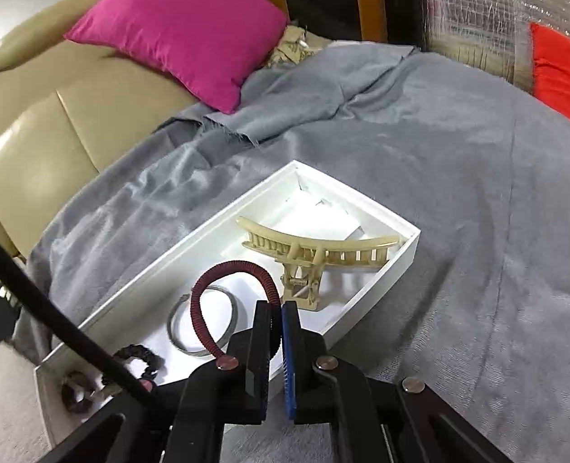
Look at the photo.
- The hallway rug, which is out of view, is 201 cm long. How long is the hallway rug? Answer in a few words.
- 201 cm
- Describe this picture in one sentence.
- A dark gripper holds a maroon loop over a white box containing a few small accessories, set on grey fabric with a bright pink cushion behind.
- What is the depth value of the grey blanket @ (471, 211)?
- 238 mm.
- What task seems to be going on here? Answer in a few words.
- Moving a hair tie into or out of a box
- How far is the magenta cushion @ (186, 30) away from the white tray @ (385, 283)?
- 487 mm.
- I'm wondering how far the grey blanket @ (471, 211) is from the point at (210, 356).
- 277 mm.
- Check: the white tray @ (385, 283) nearer than 100 mm to camera? True or false?
- False.
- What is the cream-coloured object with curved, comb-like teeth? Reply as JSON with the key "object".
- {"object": "hair claw clip"}
